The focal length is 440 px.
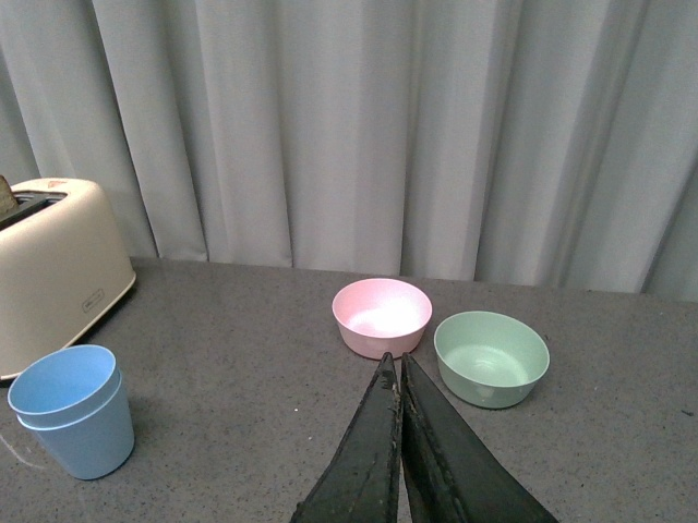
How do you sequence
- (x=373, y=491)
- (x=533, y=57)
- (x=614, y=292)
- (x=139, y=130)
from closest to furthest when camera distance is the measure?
(x=373, y=491), (x=533, y=57), (x=139, y=130), (x=614, y=292)

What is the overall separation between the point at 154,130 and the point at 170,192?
3.73 inches

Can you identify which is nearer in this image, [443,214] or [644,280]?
[443,214]

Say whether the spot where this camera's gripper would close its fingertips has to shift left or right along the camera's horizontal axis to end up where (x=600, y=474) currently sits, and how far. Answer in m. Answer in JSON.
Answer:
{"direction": "right", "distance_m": 0.214}

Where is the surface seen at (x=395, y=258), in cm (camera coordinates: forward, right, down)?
(66.7, 7.0, -1.2)

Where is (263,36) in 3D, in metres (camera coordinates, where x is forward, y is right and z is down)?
(0.517, -0.103, -0.277)

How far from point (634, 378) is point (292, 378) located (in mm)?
382

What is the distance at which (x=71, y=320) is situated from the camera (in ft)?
1.692

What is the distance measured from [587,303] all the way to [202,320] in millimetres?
533

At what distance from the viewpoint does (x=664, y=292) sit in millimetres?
658

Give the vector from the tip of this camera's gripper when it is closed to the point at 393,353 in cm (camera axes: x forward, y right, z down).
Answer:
(39.3, 4.1, 7.6)

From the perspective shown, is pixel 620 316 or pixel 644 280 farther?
pixel 644 280

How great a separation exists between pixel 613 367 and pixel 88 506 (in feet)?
1.789

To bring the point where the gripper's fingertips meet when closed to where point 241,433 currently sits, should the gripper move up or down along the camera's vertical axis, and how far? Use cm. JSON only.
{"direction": "down", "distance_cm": 13.9}

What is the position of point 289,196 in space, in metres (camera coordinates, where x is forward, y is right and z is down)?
(0.644, -0.089, -0.104)

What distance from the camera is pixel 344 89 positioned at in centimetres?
53.4

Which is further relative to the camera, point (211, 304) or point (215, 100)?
point (211, 304)

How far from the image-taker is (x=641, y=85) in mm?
537

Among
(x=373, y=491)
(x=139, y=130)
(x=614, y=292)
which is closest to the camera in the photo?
(x=373, y=491)

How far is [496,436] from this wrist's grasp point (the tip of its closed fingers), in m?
0.371

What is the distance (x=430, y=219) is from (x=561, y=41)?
0.270 meters

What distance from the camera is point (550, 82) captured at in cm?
53.4

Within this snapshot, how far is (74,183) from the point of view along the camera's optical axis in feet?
1.827

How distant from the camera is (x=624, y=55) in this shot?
526mm

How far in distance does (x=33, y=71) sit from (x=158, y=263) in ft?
1.002

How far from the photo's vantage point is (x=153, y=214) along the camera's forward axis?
0.665 meters

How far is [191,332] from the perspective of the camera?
21.85 inches
